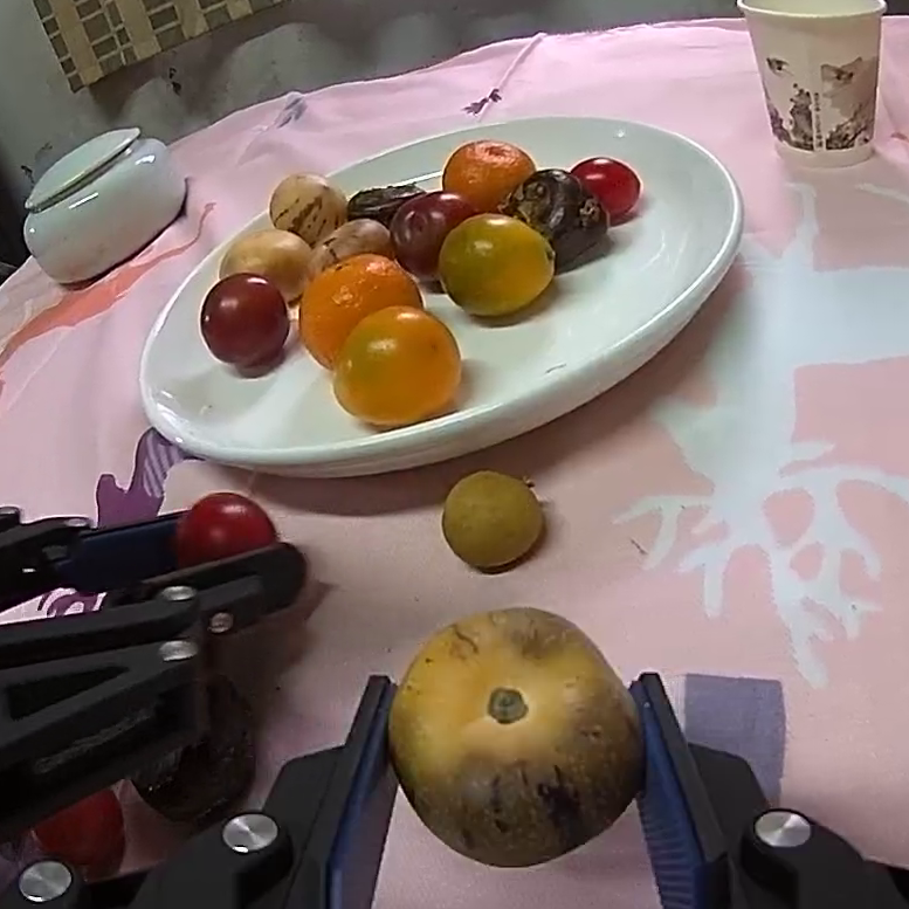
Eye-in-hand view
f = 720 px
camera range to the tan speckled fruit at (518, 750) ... 9.4 cm
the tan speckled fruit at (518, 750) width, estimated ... 3.5 cm
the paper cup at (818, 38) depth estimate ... 24.5 cm
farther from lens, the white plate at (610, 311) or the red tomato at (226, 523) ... the white plate
